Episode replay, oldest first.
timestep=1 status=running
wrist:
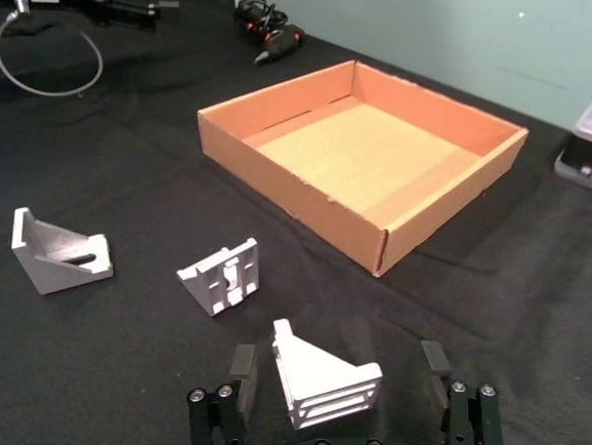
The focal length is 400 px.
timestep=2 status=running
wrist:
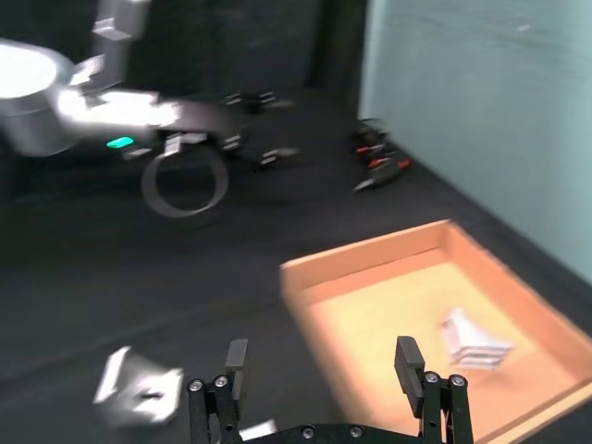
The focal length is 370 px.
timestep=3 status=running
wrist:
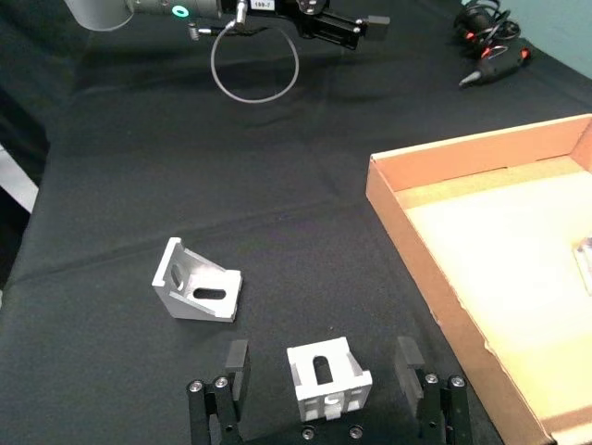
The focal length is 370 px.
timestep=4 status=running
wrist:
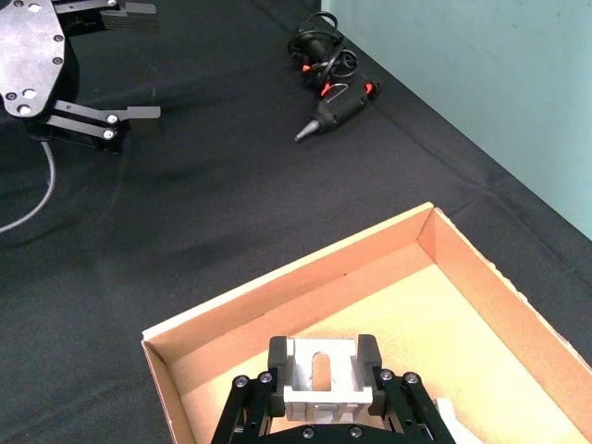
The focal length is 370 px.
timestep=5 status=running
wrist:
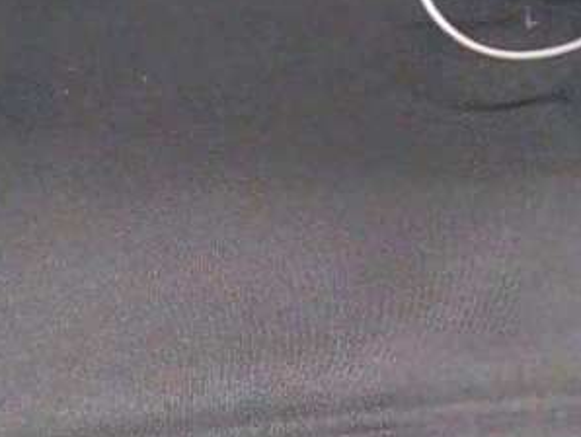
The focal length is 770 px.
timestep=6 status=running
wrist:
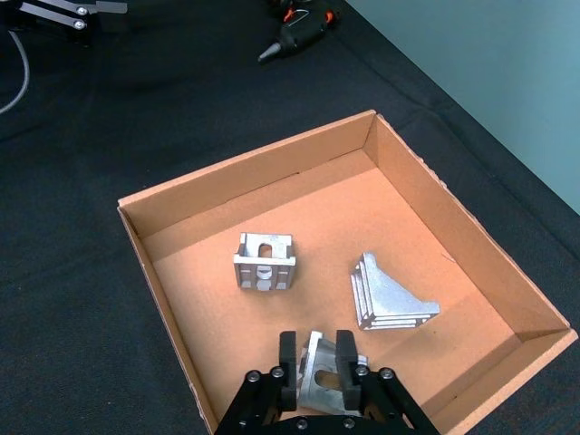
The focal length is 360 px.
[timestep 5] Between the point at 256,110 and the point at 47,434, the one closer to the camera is the point at 47,434.
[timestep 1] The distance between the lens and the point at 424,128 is 41 cm.
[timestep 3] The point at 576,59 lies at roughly 70 cm from the camera.
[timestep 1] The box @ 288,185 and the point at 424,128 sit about 20 cm from each other.
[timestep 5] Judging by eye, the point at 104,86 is 31 cm from the camera.
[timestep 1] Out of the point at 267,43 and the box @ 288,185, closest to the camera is the box @ 288,185.
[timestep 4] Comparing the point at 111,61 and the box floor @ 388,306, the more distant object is the point at 111,61.
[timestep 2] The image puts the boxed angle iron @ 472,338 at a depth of 29 cm.
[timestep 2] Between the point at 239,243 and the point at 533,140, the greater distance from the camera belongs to the point at 533,140.
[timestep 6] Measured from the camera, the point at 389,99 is 35 cm away.
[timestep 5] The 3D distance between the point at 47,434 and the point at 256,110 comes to 15 cm.
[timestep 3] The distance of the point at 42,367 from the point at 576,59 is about 94 cm.
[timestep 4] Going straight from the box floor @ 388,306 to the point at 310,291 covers 5 cm.
